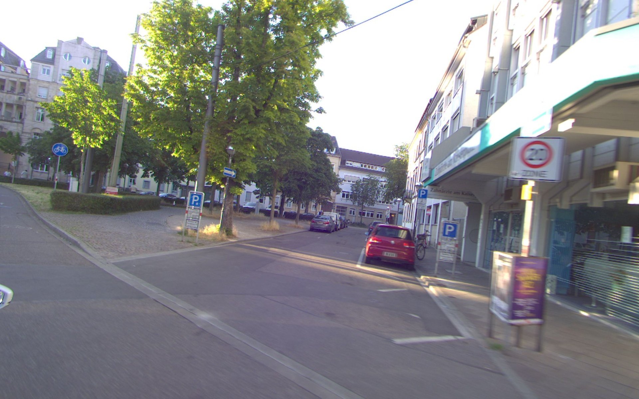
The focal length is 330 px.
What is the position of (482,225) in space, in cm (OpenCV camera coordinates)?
(686, 69, 1397)

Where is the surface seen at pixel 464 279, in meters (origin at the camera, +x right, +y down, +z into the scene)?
(4.49, 2.13, 10.25)

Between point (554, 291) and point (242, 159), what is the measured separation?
11295 millimetres

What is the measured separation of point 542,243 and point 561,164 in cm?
581

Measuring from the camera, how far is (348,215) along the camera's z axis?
69641 millimetres

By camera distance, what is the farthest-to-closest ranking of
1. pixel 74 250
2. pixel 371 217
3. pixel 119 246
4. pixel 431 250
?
1. pixel 371 217
2. pixel 431 250
3. pixel 119 246
4. pixel 74 250

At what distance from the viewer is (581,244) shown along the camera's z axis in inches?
525

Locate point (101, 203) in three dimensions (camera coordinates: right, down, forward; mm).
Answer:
(-10790, -216, 16104)

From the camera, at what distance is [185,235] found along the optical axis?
12.6m

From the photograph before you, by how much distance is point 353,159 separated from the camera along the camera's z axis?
7241 centimetres

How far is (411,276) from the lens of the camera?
10.2m

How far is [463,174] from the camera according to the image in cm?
1127

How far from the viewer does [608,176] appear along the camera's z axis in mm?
6526

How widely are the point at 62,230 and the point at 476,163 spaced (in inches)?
485

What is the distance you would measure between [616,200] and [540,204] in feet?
8.48

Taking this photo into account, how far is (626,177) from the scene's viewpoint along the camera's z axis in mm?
6237

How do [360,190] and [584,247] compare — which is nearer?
[584,247]

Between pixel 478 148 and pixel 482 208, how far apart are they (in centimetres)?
895

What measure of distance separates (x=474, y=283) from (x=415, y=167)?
33.2m

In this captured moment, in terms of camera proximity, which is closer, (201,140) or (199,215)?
(199,215)

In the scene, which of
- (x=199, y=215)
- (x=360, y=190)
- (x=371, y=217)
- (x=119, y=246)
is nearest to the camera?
(x=119, y=246)

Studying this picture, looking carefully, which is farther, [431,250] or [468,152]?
[431,250]

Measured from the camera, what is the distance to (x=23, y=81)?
56.2 meters
